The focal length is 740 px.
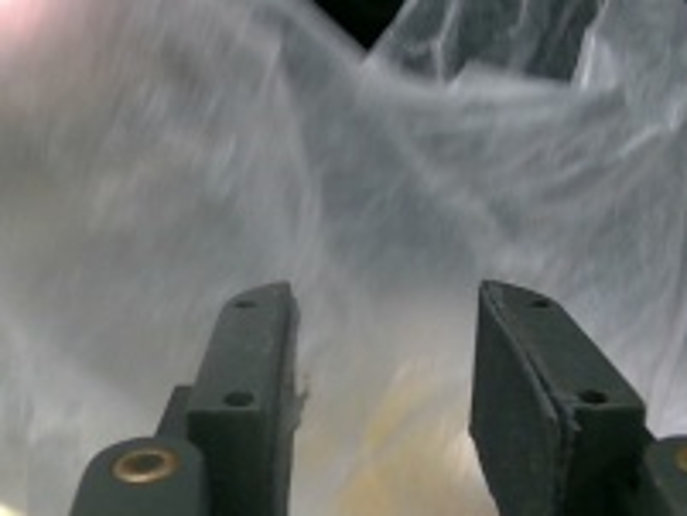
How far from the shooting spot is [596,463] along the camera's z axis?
0.245 feet

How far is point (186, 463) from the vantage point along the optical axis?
0.211 feet

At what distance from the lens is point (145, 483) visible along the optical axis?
0.062 meters

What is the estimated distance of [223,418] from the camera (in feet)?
0.226
